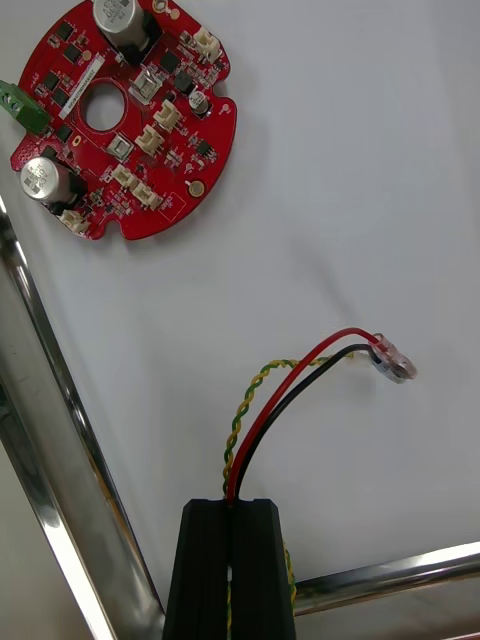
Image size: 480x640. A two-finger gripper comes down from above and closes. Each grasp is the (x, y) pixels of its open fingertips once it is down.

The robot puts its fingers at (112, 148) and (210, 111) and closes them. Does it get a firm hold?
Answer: No

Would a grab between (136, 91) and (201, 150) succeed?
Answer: Yes

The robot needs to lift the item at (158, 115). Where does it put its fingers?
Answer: [[133, 105], [189, 154]]

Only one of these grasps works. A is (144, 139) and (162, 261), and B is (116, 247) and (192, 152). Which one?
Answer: B

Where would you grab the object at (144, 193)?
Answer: [[104, 154], [174, 223]]

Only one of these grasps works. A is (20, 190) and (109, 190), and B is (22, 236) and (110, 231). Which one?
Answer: A

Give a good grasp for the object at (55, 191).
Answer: [[20, 203], [108, 198]]

